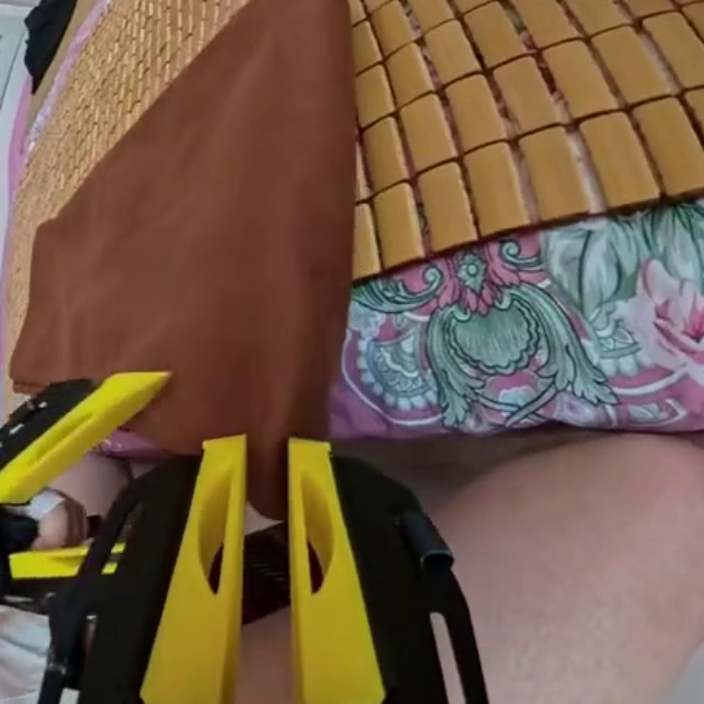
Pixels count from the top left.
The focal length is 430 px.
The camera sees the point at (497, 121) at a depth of 161 mm.
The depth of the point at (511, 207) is 155 mm.
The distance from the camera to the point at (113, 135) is 455 mm.
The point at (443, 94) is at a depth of 176 mm.
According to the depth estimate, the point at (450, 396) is 190 mm from the camera.
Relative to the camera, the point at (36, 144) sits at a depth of 878 mm.
